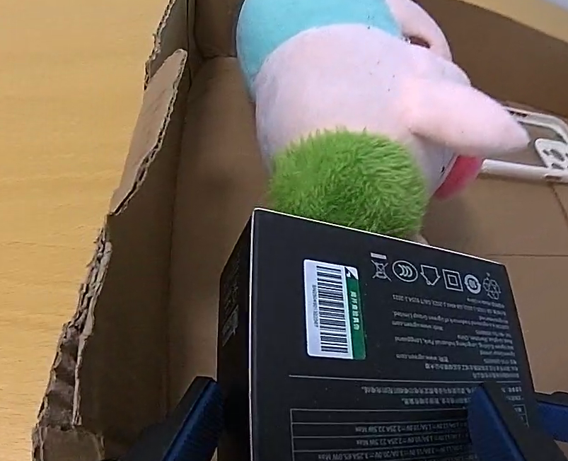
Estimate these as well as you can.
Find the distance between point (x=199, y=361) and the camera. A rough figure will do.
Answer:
about 7 inches
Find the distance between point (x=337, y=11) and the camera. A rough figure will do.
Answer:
about 7 inches
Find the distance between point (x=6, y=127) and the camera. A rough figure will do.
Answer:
about 10 inches
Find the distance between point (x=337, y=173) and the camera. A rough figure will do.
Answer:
about 6 inches
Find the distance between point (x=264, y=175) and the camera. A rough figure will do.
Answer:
about 9 inches
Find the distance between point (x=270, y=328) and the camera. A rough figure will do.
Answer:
about 4 inches
